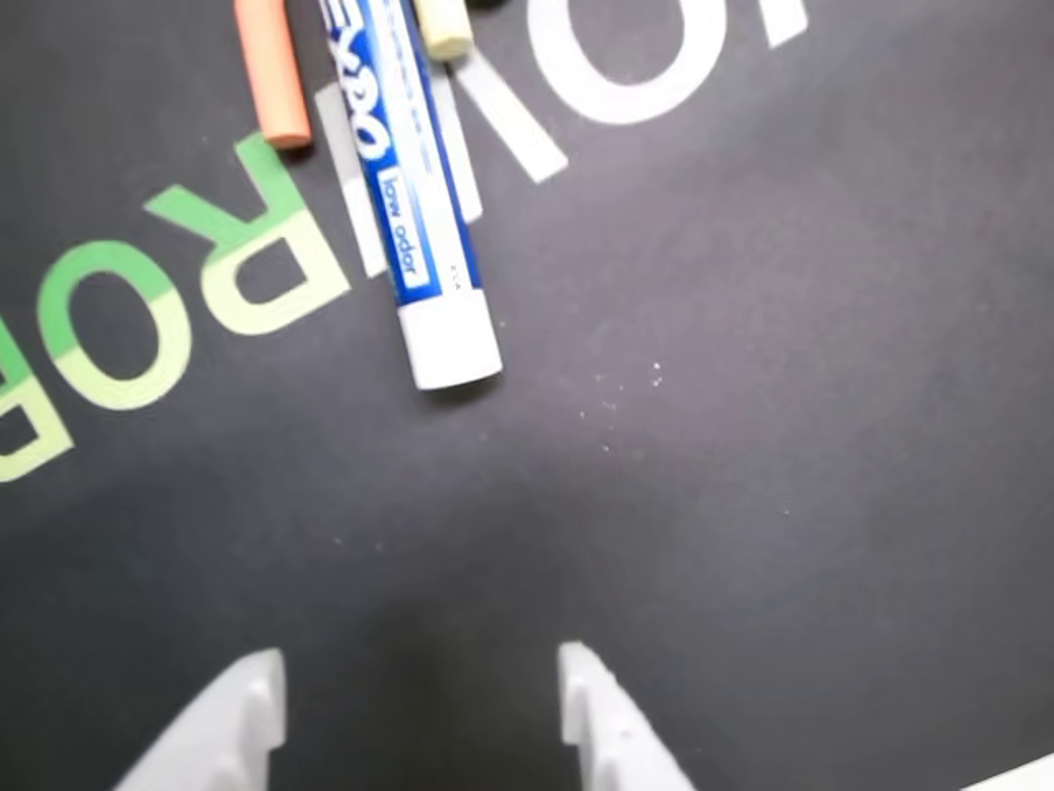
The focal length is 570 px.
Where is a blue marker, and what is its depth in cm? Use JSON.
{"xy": [374, 42], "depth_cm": 10.4}
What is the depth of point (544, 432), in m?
0.132
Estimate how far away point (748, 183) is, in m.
0.118
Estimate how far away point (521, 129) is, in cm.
12.1
